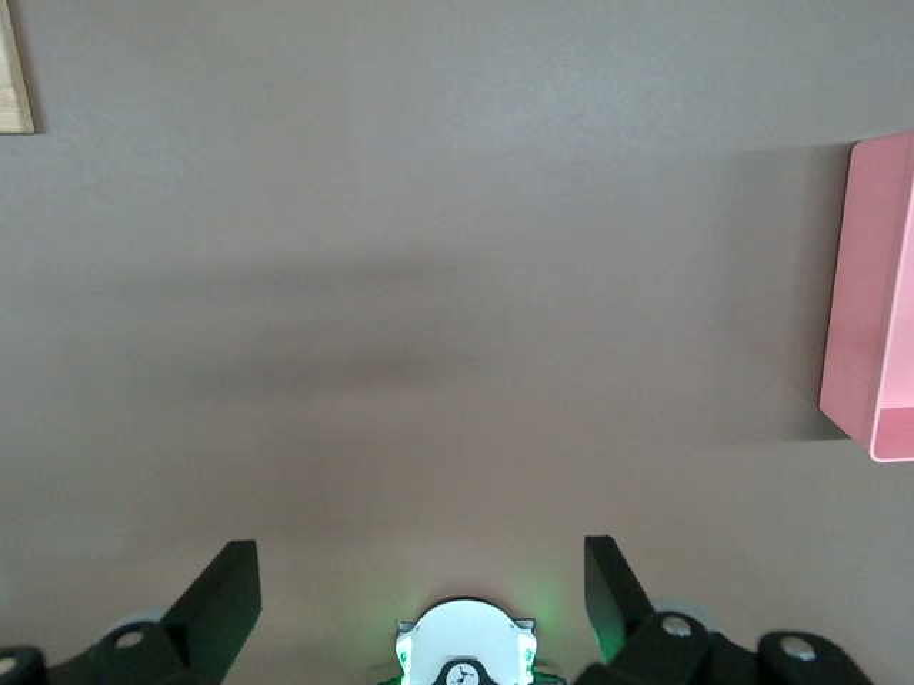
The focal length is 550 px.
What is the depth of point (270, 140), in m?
0.564
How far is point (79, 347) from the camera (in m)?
0.633
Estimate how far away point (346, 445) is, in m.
0.667
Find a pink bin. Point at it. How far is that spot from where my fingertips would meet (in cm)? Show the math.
Where the fingertips would meet: at (423, 545), depth ≈ 16.4 cm
Pink bin: at (867, 378), depth ≈ 55.3 cm
Ahead = object depth - fingertip depth = 55.3 - 16.4 = 38.9 cm
Right of the fingertips ≈ 42.2 cm
Down from the fingertips ≈ -2.5 cm
Straight-line distance = √(ahead² + right² + down²) = √(38.9² + 42.2² + (-2.5)²) = 57.4 cm
